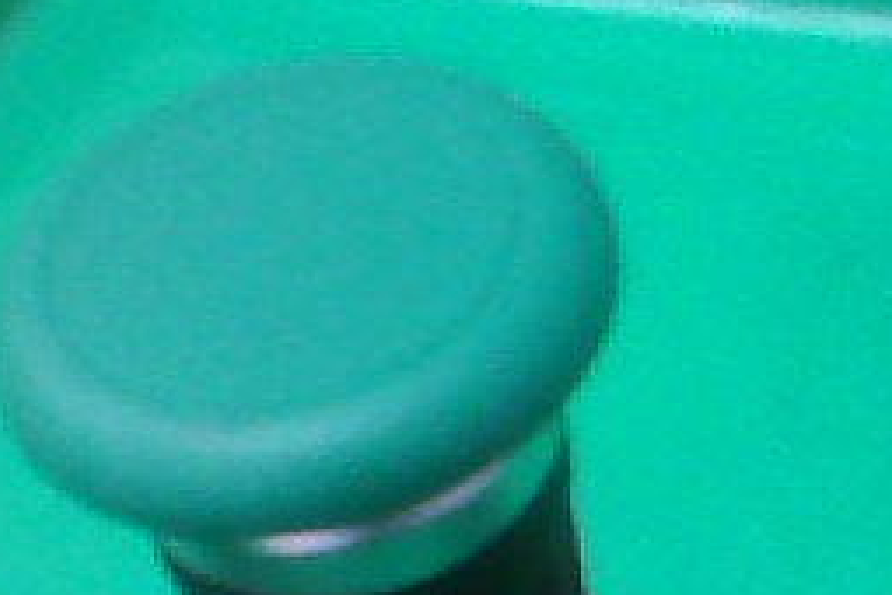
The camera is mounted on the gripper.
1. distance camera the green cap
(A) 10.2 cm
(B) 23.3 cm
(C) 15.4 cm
A
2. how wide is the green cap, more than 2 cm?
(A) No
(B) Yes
B
